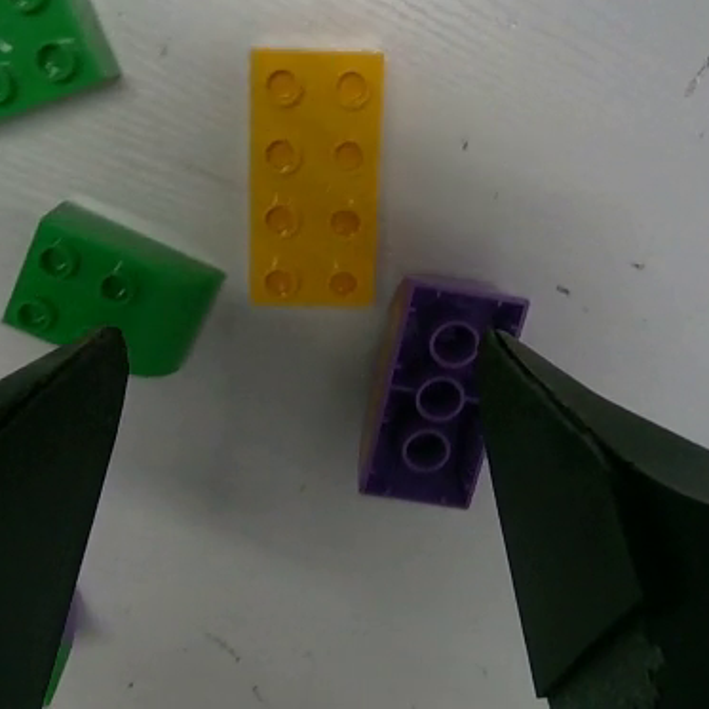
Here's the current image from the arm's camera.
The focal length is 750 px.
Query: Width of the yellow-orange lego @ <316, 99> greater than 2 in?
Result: No.
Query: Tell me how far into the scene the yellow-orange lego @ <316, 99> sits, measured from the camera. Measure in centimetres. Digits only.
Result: 17.6
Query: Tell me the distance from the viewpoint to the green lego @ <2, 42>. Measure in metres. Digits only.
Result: 0.170
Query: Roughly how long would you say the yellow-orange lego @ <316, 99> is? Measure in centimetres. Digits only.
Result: 6.2
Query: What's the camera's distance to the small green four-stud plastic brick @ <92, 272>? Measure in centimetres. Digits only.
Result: 18.7
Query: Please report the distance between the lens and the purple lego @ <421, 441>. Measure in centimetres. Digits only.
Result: 20.3
